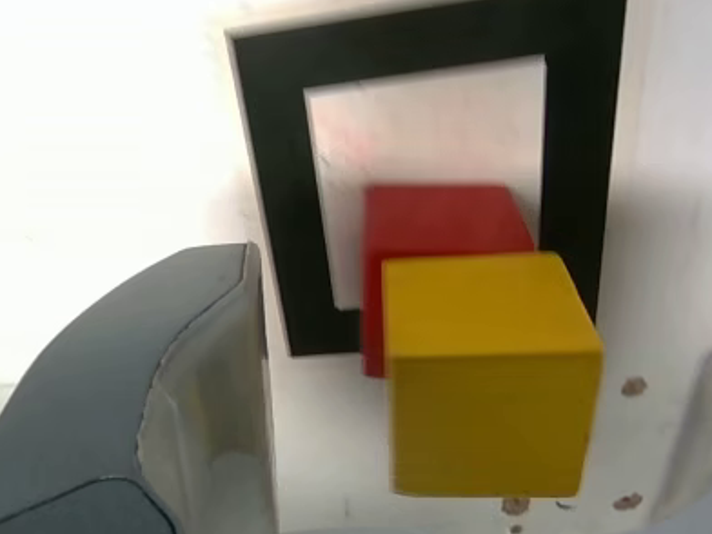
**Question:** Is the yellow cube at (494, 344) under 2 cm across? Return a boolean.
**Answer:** false

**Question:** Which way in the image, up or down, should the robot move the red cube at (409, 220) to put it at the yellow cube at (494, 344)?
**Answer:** down

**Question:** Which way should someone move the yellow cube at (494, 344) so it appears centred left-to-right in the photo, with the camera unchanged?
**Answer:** left

